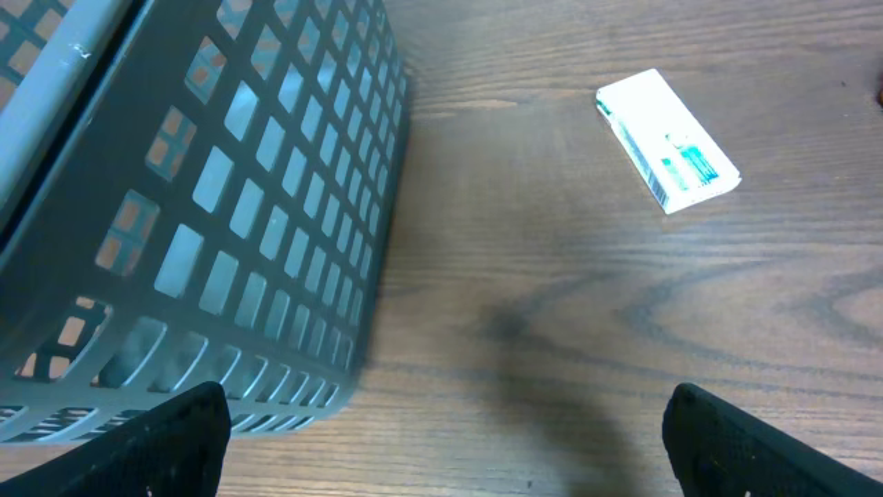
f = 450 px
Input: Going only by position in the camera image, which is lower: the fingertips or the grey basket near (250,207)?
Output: The fingertips.
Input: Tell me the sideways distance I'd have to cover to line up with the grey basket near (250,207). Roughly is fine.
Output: 8 cm left.
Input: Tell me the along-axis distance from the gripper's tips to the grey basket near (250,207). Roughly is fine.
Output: 11 cm.
